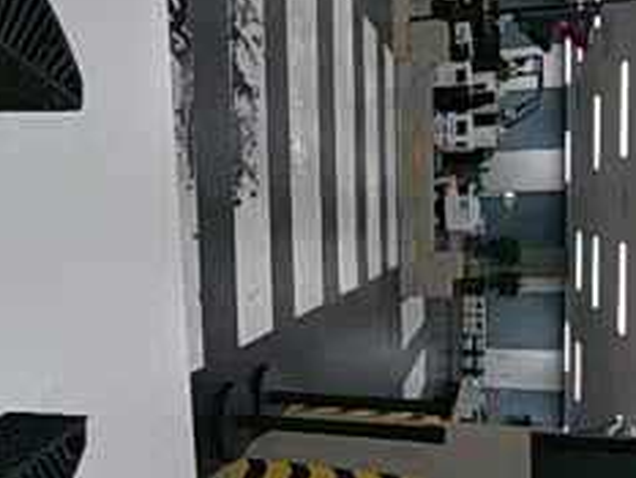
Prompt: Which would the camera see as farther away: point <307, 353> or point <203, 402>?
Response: Point <307, 353>.

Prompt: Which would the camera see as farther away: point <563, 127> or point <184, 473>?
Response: Point <563, 127>.

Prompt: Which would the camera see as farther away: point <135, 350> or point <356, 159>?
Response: Point <356, 159>.

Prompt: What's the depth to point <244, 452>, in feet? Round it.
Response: About 8 ft.

